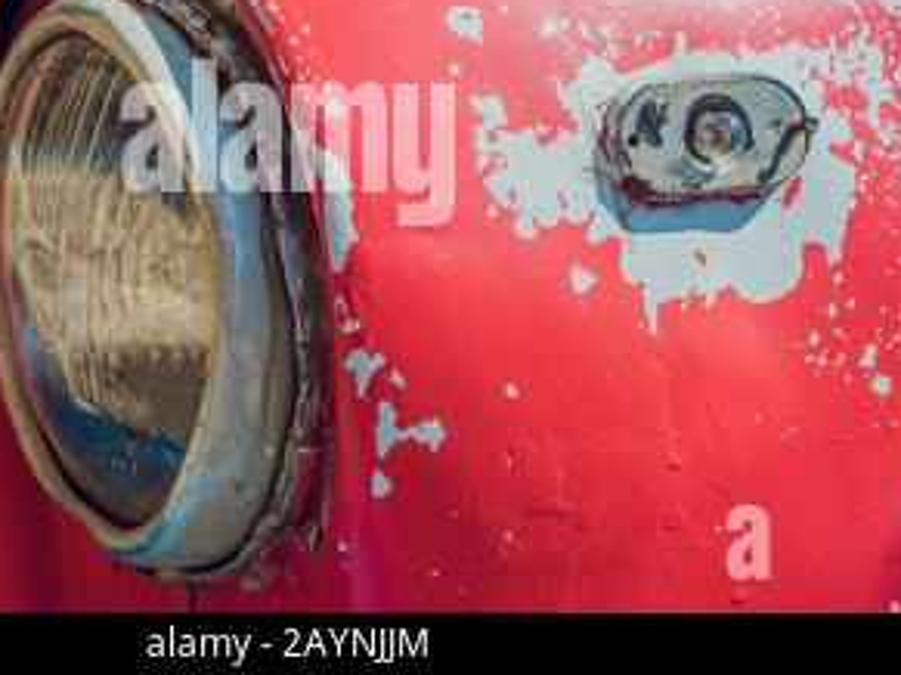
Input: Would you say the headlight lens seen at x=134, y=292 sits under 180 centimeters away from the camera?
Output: yes
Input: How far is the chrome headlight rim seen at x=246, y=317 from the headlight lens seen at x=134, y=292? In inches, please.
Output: Just about 2.7 inches.
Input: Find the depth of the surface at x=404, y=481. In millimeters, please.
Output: Looks like 917 millimeters.
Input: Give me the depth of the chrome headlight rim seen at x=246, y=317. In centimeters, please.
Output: Around 92.9 centimeters.
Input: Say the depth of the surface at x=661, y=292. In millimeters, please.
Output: About 928 millimeters from the camera.
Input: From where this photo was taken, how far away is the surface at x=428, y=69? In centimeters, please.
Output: I'd estimate 94.3 centimeters.
